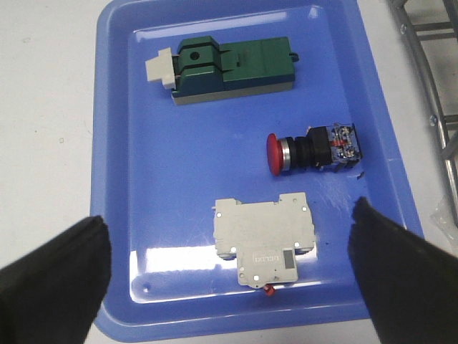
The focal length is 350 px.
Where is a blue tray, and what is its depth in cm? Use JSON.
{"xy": [167, 159], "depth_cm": 33.6}
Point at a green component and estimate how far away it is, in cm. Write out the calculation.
Location: (207, 66)
Endpoints: (174, 72), (297, 56)
Span in the image = sqrt((297 - 174)^2 + (72 - 56)^2) = 124 px
Physical span ≈ 11.6 cm
Depth = focal length * physical span / span in the image = 350 * 11.6 / 124 = 32.7 cm
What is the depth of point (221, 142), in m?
0.337
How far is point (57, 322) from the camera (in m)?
0.078
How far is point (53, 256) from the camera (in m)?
0.078
